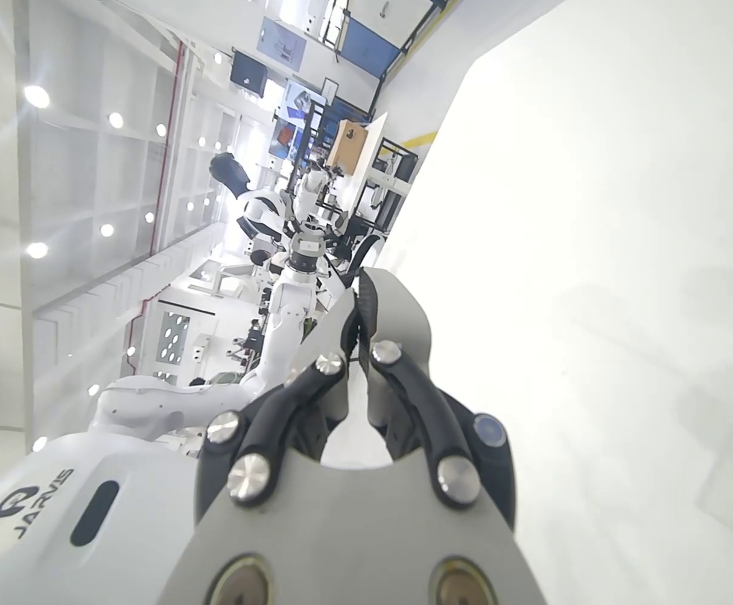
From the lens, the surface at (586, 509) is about 7.6 inches away.
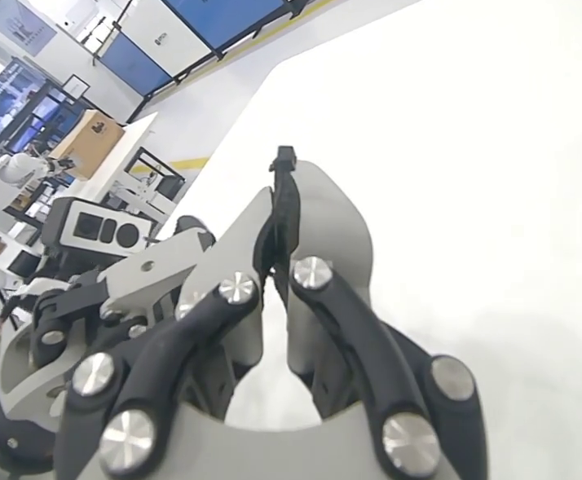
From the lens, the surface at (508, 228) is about 8.6 inches away.
